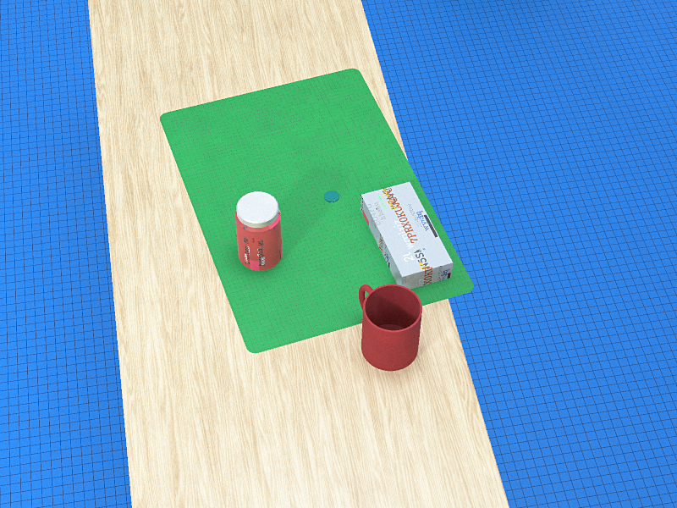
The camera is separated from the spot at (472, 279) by 287 cm.
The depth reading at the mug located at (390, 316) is 198 cm.
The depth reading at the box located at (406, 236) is 206 cm.
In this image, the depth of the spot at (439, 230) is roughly 212 cm.
